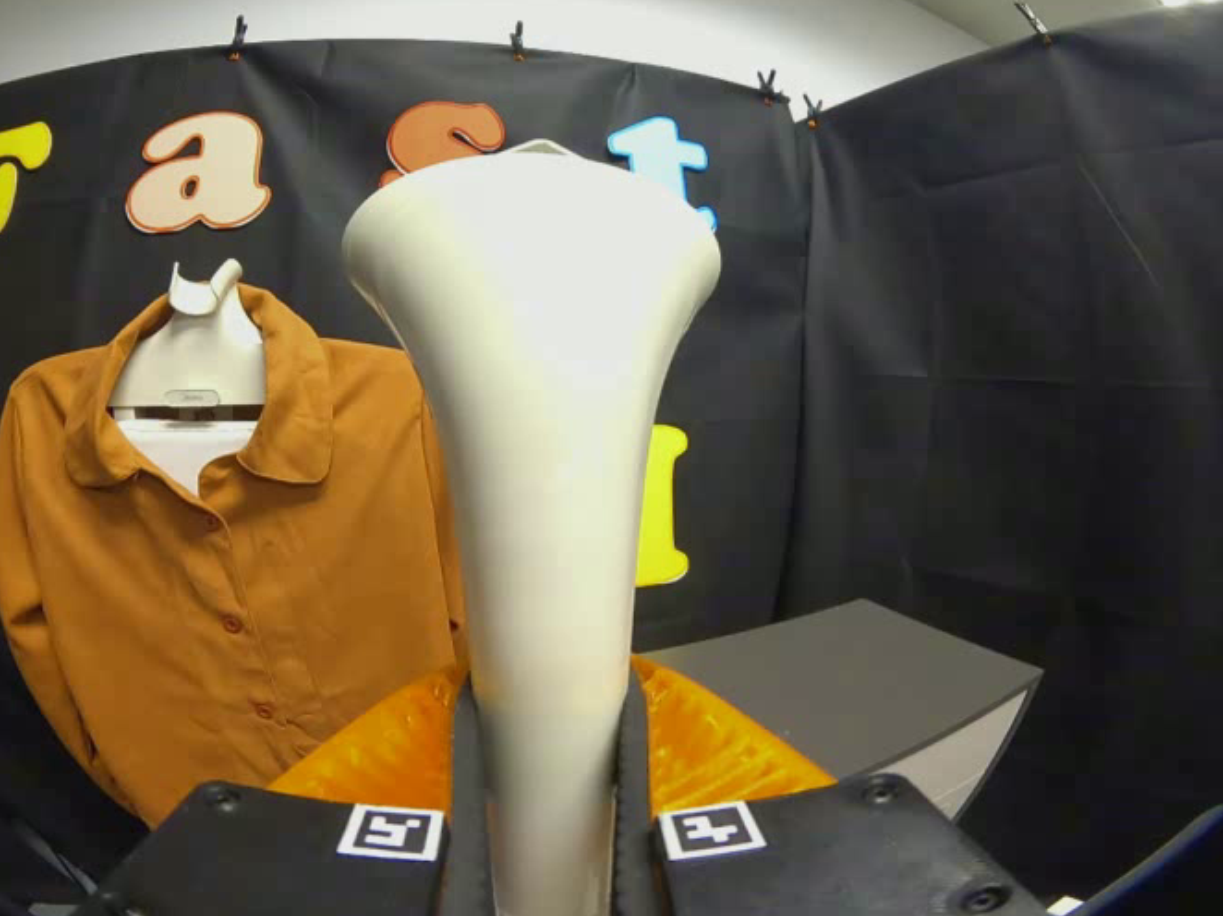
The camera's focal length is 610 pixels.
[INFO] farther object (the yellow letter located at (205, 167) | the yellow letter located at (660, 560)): the yellow letter located at (660, 560)
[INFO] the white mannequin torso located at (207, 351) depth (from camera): 16.8 inches
